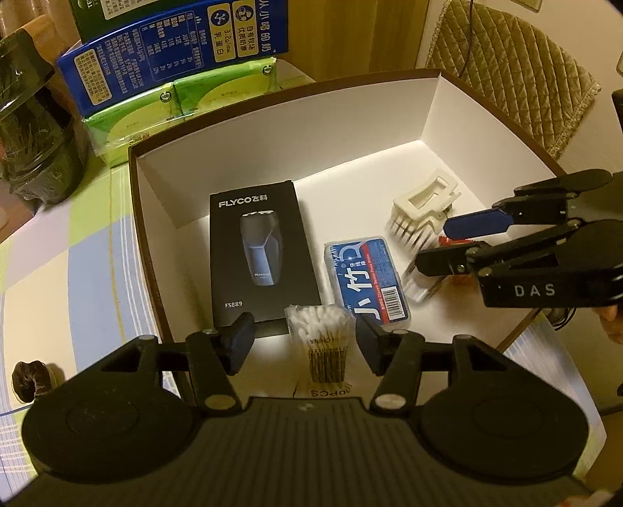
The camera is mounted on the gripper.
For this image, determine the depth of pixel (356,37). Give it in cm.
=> That's 55.3 cm.
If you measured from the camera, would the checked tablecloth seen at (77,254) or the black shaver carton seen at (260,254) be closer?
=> The black shaver carton is closest.
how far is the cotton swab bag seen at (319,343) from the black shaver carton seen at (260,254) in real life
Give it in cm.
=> Best guess: 8.5 cm.
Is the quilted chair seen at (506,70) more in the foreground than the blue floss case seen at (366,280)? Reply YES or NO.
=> NO
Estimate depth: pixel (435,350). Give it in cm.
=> 8.7 cm.
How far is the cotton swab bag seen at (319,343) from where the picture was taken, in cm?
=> Close to 17.6 cm.
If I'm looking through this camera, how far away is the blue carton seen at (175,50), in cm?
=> About 25.2 cm.
